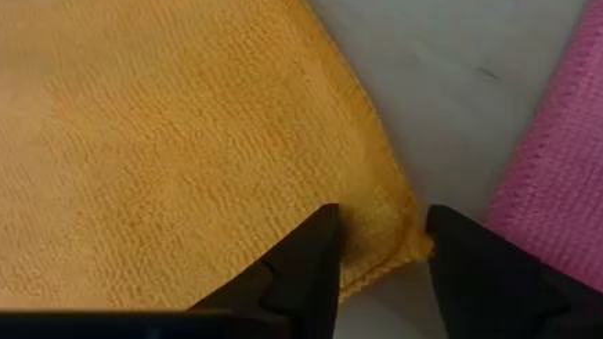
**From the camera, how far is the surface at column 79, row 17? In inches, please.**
I'd estimate 6 in.

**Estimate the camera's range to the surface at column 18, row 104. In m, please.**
The surface at column 18, row 104 sits about 0.15 m away.

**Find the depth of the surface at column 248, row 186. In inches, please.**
The camera is 5 in from the surface at column 248, row 186.

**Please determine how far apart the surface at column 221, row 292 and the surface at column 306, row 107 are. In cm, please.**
Straight line: 6 cm.

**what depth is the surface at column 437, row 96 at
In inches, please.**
Looks like 4 in.

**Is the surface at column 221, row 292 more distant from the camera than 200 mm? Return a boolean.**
false

